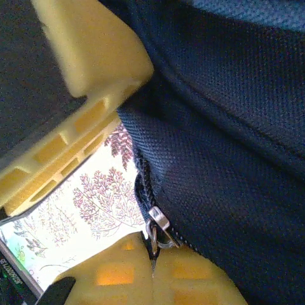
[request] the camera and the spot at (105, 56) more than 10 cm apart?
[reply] No.
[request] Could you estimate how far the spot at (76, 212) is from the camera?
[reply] 20 cm.
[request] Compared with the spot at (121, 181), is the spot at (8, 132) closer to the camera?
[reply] Yes.
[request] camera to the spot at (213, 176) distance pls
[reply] 8 cm.
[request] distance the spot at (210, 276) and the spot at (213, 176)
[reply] 3 cm.
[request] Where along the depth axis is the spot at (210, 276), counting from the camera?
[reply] 6 cm.
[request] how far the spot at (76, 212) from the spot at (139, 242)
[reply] 13 cm.
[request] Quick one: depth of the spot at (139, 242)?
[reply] 8 cm.
